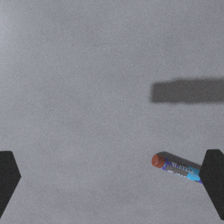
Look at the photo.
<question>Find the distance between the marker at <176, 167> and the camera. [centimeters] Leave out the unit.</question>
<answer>20.3</answer>
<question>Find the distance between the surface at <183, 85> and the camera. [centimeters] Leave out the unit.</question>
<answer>16.8</answer>
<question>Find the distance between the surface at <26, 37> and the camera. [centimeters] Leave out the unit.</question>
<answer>14.9</answer>
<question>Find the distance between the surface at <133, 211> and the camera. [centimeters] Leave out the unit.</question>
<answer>26.4</answer>
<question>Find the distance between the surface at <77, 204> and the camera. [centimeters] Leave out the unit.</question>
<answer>25.7</answer>
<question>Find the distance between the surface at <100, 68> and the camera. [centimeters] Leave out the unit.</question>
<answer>16.1</answer>
